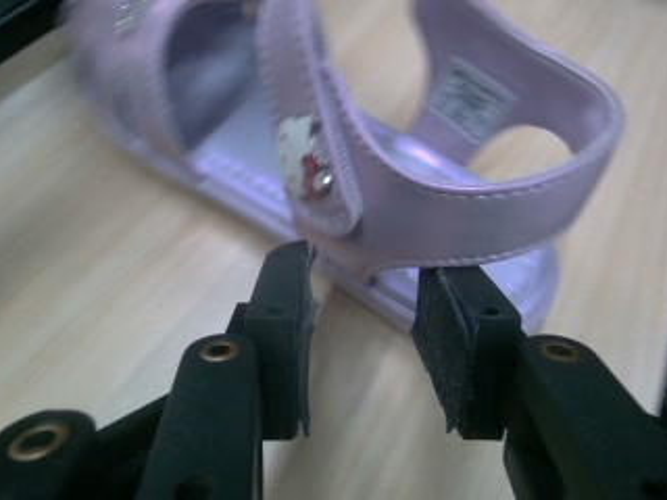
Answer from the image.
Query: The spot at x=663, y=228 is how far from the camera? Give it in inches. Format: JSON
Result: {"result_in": 5.9}
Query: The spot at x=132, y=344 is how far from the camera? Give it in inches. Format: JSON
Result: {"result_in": 4.7}
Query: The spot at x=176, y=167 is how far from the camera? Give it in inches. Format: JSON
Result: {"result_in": 5.5}
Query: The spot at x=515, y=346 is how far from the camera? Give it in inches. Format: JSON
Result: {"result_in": 2.9}
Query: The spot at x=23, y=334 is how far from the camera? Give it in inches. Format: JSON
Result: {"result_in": 4.7}
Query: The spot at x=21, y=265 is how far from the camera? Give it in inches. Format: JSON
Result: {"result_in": 5.1}
